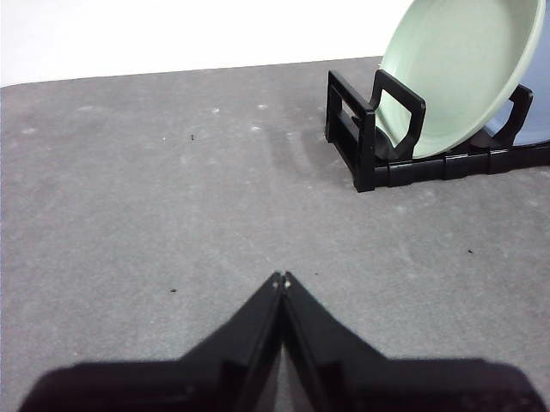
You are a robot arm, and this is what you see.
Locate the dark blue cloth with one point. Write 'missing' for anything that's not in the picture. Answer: missing
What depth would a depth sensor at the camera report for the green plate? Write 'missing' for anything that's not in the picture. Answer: That's 357 millimeters.
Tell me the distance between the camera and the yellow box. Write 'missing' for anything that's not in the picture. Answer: missing
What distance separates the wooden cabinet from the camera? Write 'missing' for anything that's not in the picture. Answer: missing
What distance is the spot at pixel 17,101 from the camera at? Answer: It's about 581 millimeters away.
